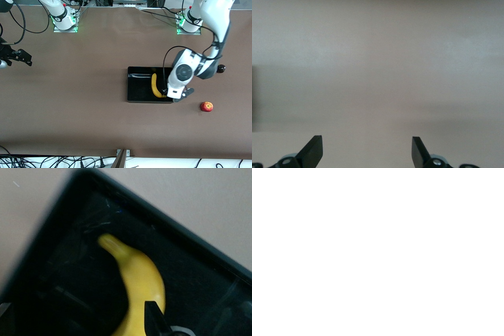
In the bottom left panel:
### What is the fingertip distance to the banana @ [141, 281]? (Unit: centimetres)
8.1 centimetres

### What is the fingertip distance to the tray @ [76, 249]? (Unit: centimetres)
10.1 centimetres

